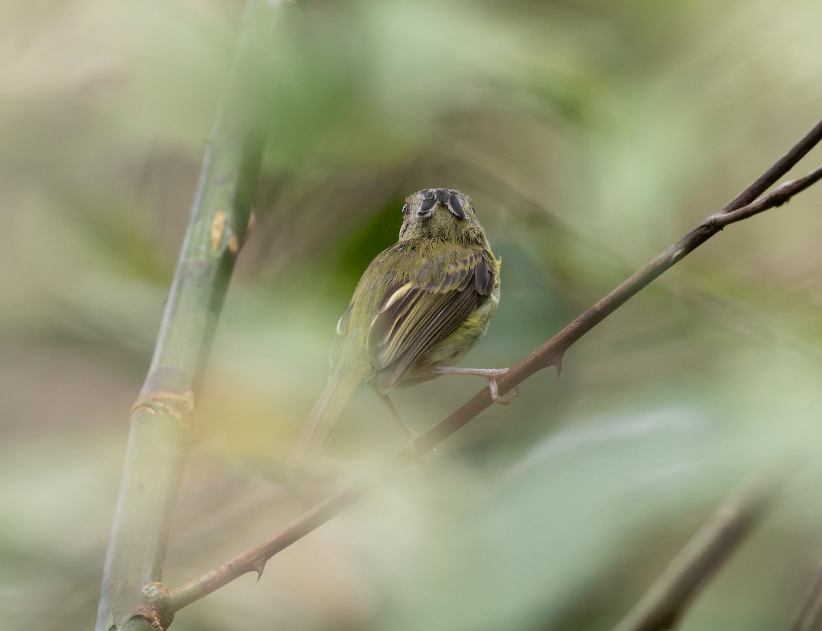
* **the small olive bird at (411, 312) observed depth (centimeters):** 34
